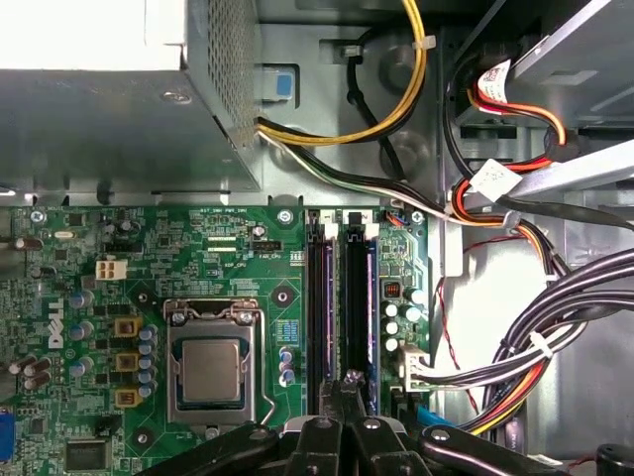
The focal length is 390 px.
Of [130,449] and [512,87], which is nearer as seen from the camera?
[512,87]

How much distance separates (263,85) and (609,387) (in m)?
0.280

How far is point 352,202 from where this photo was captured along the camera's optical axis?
0.225 meters

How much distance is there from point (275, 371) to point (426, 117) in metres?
0.168

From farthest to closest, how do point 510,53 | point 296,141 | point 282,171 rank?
point 282,171 > point 296,141 > point 510,53

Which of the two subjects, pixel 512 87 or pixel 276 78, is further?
pixel 276 78

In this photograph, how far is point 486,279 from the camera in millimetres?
235

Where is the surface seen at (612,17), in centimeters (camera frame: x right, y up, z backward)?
(9.2, 7.0, -12.0)

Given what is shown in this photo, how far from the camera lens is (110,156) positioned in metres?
0.139

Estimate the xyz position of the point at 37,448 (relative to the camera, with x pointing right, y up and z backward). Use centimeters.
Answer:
(-14.8, -10.9, -20.6)

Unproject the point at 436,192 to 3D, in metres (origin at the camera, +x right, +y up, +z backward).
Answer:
(0.070, 0.029, -0.229)

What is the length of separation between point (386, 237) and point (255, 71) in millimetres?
110

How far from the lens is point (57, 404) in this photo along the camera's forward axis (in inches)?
8.16

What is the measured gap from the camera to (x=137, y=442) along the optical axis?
20.8cm

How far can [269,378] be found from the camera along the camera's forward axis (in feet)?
0.695

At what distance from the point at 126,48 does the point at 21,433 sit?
22.6 cm

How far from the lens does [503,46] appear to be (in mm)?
157

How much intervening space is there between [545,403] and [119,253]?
0.266 m

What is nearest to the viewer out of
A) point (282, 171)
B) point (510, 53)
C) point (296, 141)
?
point (510, 53)

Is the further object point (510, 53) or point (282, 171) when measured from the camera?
point (282, 171)

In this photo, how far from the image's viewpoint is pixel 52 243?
8.25 inches

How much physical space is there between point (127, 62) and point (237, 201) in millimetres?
148

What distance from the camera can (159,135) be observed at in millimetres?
115
